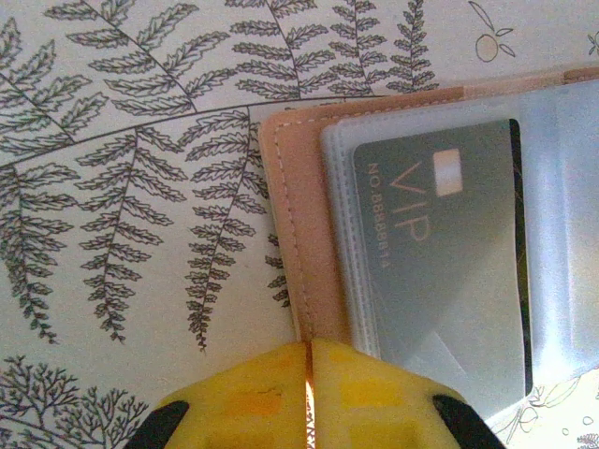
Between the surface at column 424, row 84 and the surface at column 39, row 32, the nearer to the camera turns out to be the surface at column 39, row 32.
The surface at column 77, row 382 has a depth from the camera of 8 centimetres.
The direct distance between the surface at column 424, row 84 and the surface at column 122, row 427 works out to 11 centimetres.
